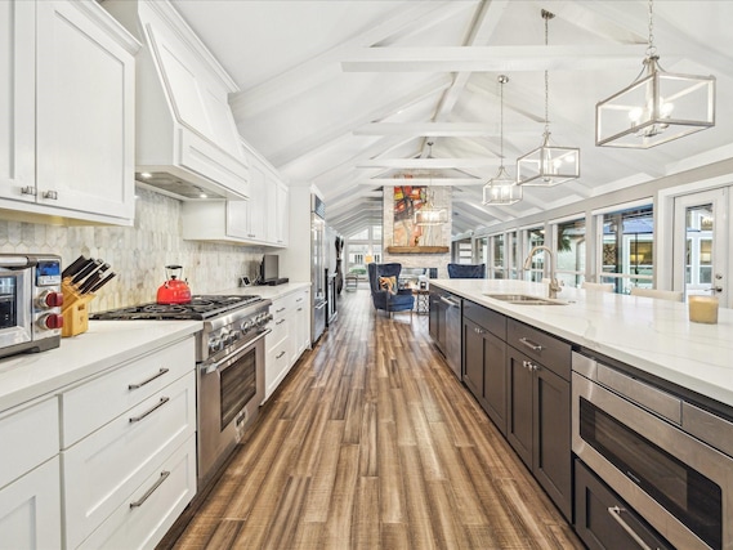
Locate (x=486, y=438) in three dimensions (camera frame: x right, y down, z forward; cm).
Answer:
(79, 108, 232)

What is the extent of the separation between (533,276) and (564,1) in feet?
22.3

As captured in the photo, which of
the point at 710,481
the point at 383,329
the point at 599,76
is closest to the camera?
the point at 710,481

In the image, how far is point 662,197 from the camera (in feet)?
14.8

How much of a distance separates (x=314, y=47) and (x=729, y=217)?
4401 mm

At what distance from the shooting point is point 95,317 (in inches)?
68.1

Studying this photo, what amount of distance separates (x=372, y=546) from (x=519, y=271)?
340 inches

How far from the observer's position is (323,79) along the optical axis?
3164mm

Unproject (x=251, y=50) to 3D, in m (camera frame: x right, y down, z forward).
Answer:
(-0.82, -1.60, 2.52)

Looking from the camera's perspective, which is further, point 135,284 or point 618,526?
point 135,284

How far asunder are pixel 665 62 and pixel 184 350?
460cm

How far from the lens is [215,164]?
2.12 metres

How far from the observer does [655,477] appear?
3.36ft

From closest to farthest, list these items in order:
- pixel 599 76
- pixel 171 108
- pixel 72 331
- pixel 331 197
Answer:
pixel 72 331 → pixel 171 108 → pixel 599 76 → pixel 331 197

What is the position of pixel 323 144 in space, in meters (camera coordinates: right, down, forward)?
(-0.53, -1.62, 4.39)

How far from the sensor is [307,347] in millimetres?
4504

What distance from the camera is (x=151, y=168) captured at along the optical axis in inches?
69.3

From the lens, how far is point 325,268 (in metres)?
5.91

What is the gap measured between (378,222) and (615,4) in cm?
1370

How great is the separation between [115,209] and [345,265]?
14098 mm

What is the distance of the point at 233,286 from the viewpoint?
3.80 meters

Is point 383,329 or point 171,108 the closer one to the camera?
point 171,108

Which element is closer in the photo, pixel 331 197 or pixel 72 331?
pixel 72 331
